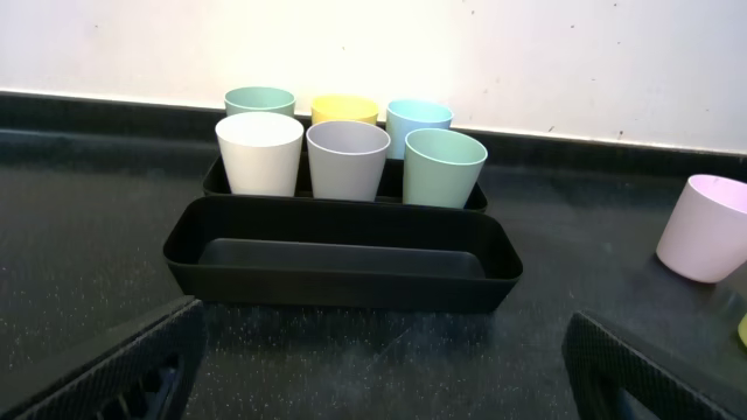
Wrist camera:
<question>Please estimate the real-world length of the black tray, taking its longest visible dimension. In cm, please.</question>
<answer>27.0 cm</answer>
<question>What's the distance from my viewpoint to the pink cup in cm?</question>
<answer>35.8 cm</answer>
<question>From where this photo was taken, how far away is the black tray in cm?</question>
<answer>34.7 cm</answer>
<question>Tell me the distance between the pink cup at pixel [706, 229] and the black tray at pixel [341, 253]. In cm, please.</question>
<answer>34.9 cm</answer>
